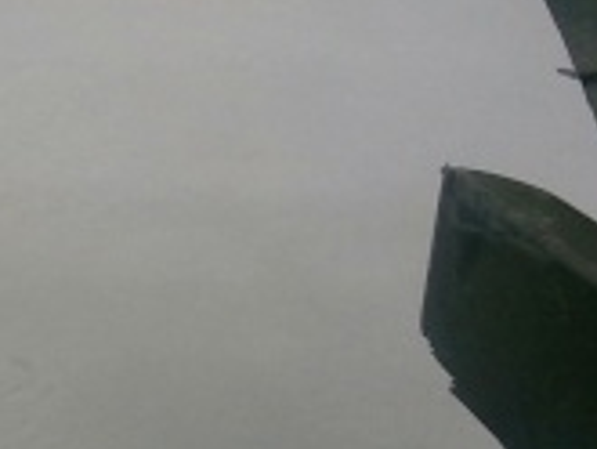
> Tell me whether pixel (247,298) is closer to the camera than pixel (323,157). Yes or no?
yes
> what depth is pixel (363,45) at
(in cm) Leave out the unit.
23
> Quick one: depth of pixel (591,34)? (in cm) Leave out the unit.
140
> Pixel (85,186) closer than 8.1cm to the lens? Yes or no?
no
> Give me the depth of pixel (247,255). (in cm) Leave out the unit.
18
> please estimate depth for pixel (381,171)
(in cm) Leave out the unit.
20
